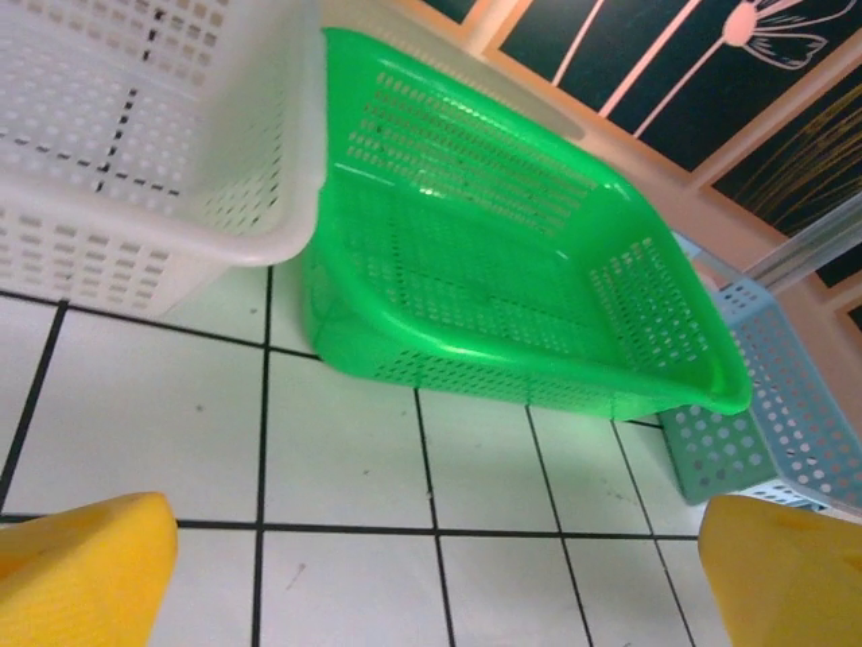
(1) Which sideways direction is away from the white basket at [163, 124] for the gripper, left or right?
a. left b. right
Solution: b.
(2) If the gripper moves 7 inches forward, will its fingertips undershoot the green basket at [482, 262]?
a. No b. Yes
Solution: b.
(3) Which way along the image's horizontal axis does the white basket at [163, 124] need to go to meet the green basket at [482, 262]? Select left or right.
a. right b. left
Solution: a.
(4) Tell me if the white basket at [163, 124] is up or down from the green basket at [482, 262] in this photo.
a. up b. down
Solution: a.
